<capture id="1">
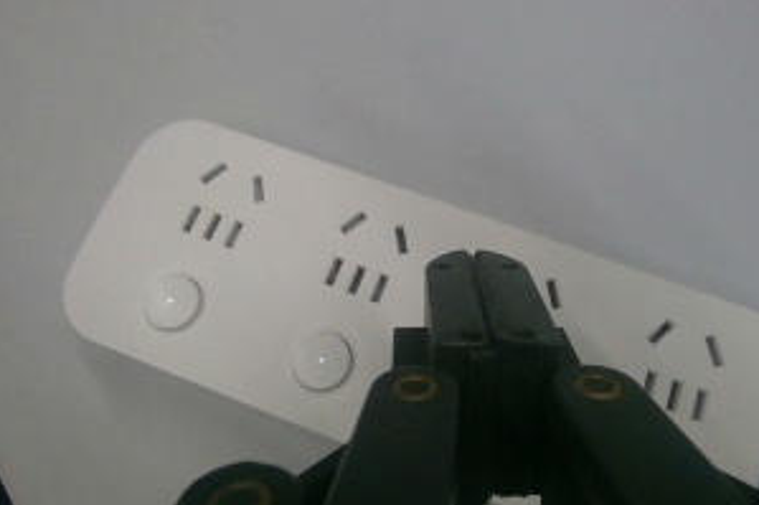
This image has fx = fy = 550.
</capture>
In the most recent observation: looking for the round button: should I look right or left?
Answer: left
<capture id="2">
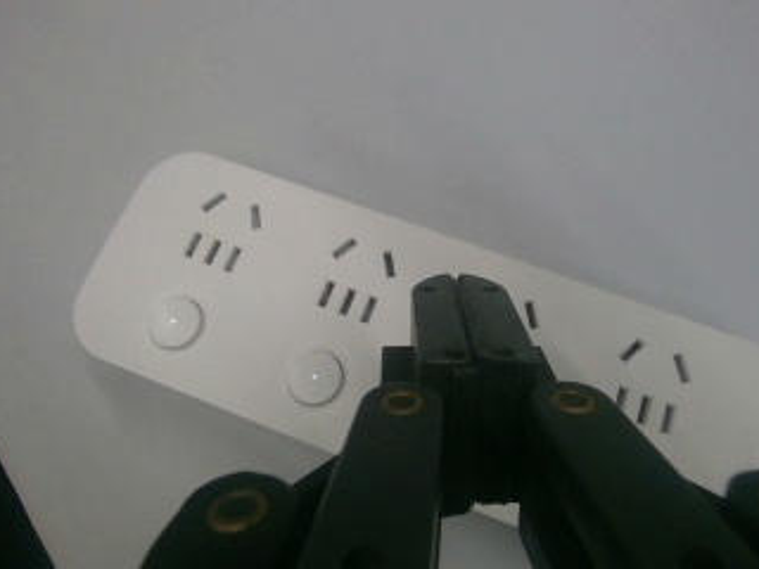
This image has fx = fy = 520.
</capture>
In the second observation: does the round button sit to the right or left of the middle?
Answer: left
